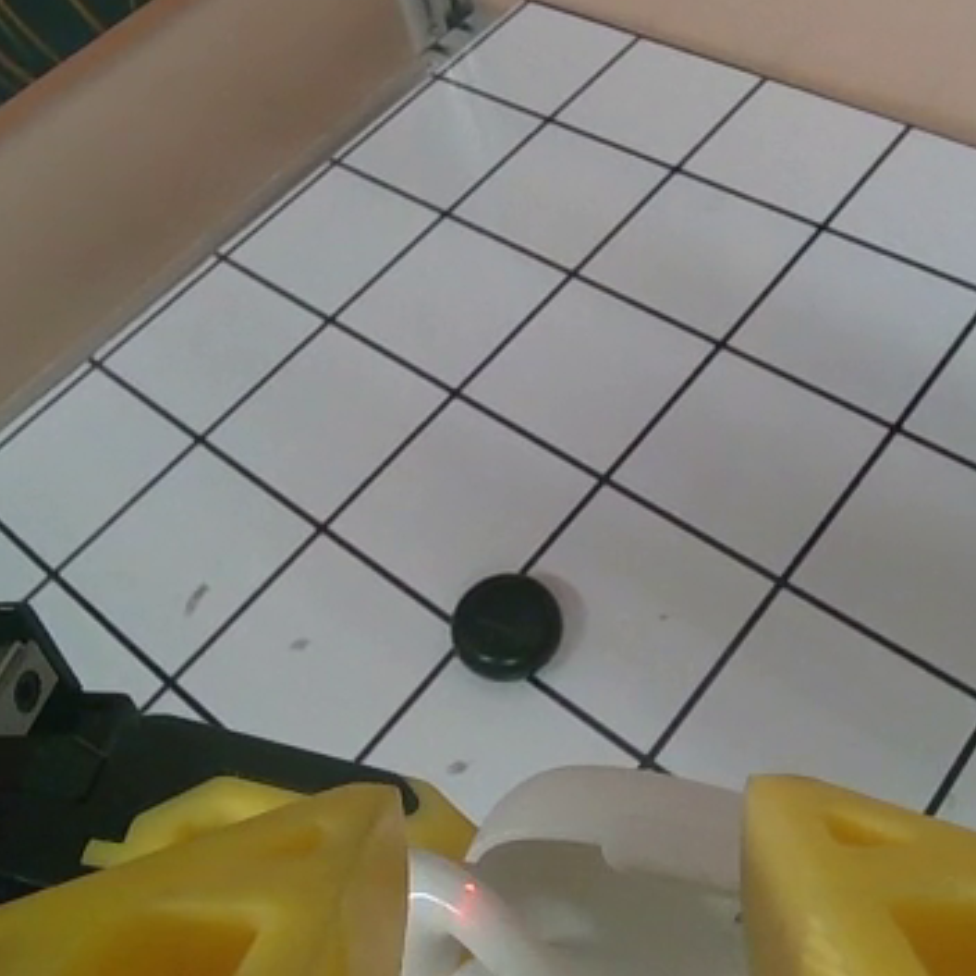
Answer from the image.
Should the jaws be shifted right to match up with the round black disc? no
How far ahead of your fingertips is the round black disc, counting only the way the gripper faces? Still 0.322 m.
